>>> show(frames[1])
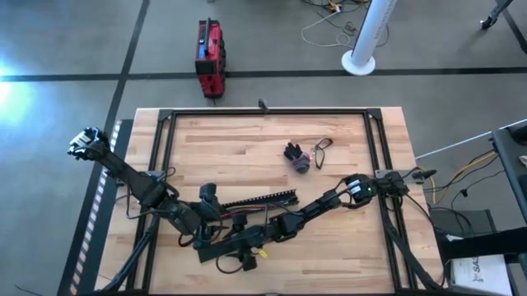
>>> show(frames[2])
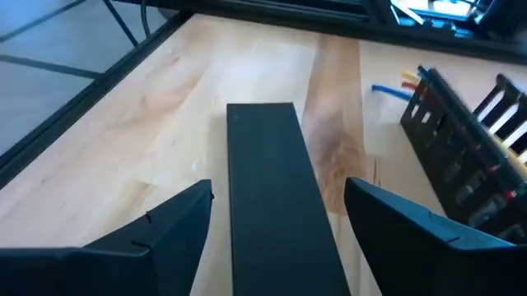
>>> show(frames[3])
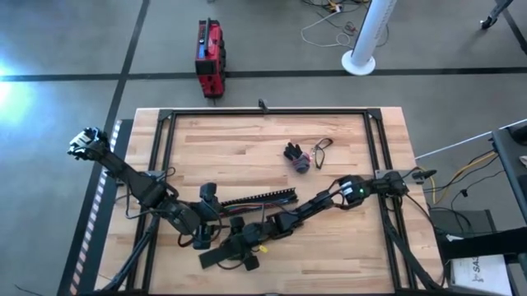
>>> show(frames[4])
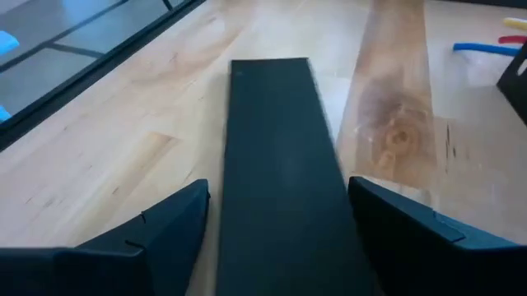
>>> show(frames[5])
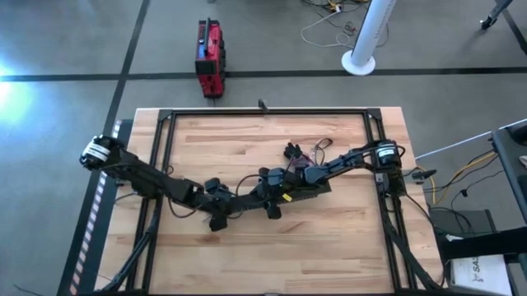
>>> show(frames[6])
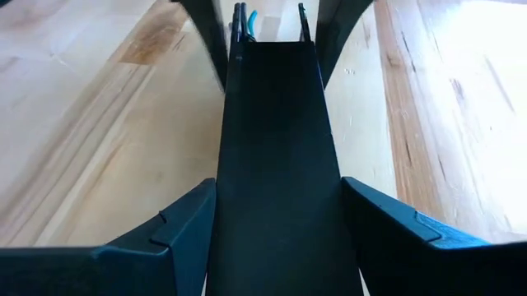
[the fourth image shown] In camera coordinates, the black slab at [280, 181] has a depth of 0.10 m.
